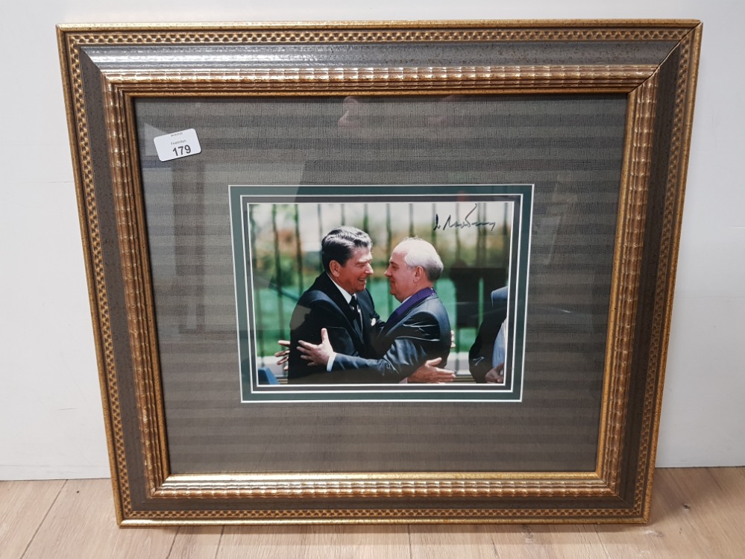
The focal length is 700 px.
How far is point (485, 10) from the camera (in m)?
0.65
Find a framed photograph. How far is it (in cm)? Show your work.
Pixel: (379, 266)
Endpoints: (89, 262), (675, 266)
Span in the image = sqrt((675 - 89)^2 + (266 - 262)^2) = 586 px
Real span ≈ 54.9 cm
Distance = focal length * real span / span in the image = 700 * 54.9 / 586 = 65.6 cm
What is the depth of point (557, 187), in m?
0.64
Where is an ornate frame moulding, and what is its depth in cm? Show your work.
Pixel: (384, 78)
Endpoints: (89, 257), (675, 262)
Span in the image = sqrt((675 - 89)^2 + (262 - 257)^2) = 586 px
Real span ≈ 53.7 cm
Distance = focal length * real span / span in the image = 700 * 53.7 / 586 = 64.1 cm
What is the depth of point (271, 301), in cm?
66.5
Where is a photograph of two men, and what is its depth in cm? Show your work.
Pixel: (381, 291)
Endpoints: (238, 298), (524, 286)
Span in the image = sqrt((524 - 238)^2 + (298 - 286)^2) = 286 px
Real span ≈ 27.2 cm
Distance = focal length * real span / span in the image = 700 * 27.2 / 286 = 66.6 cm
